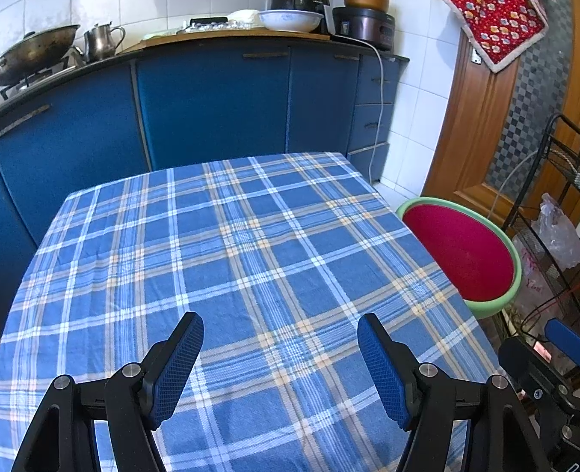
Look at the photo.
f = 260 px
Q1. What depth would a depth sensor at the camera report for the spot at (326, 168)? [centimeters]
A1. Roughly 46.0 cm

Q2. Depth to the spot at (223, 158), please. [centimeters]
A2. Roughly 74.9 cm

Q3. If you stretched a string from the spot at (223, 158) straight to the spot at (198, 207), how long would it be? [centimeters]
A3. Roughly 44.0 cm

